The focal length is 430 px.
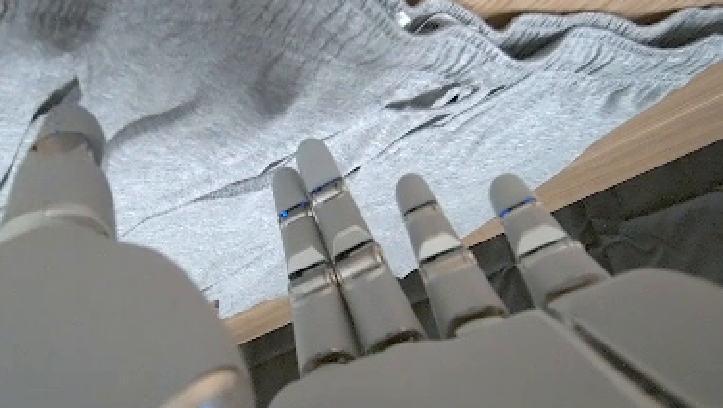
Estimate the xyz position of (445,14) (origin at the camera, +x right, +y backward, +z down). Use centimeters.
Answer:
(3.8, -23.0, -8.4)

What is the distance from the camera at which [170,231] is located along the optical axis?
0.316m

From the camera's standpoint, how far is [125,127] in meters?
0.211

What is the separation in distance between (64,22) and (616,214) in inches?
25.77

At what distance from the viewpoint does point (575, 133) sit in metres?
0.389

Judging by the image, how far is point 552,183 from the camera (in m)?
0.548

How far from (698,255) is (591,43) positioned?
1.389 ft

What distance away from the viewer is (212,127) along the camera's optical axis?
0.232 meters

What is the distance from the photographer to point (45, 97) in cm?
17.5

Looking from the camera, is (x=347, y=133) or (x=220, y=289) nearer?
(x=347, y=133)

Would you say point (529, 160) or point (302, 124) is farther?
point (529, 160)

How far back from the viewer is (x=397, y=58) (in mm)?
234

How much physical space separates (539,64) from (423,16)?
92 mm

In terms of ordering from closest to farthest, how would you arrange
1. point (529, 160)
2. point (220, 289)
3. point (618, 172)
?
point (529, 160) < point (220, 289) < point (618, 172)

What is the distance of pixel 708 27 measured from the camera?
325mm

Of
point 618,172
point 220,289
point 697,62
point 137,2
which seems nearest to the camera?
point 137,2

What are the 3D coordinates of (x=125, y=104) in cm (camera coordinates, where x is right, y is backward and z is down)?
(-11.7, -19.7, -4.5)

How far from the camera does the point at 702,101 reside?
471mm

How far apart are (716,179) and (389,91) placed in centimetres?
52.2

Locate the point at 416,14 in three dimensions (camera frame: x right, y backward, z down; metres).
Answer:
(0.023, -0.221, -0.082)

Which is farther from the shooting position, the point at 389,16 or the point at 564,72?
the point at 564,72

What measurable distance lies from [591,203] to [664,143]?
117 mm

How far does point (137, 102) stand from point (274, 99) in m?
0.071
